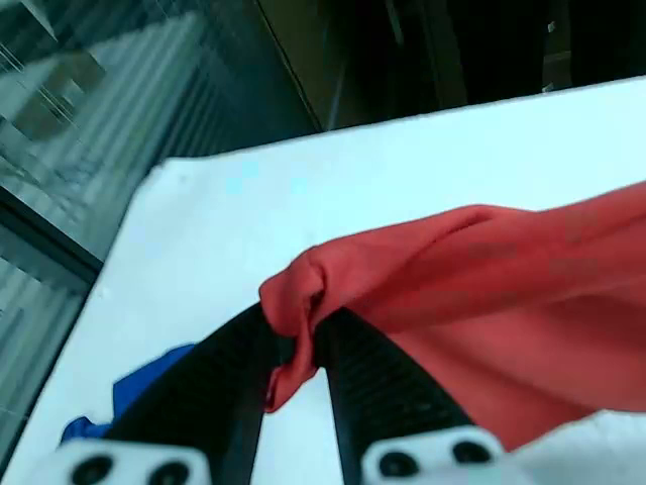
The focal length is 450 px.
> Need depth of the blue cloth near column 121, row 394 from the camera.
442 mm.
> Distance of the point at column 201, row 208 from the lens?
610 mm.
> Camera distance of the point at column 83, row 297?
661 mm.
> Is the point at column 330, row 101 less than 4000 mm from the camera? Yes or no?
Yes.
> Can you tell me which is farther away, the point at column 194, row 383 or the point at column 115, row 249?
The point at column 115, row 249.
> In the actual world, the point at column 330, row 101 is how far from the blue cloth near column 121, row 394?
1678 mm.
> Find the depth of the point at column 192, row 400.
91 mm.
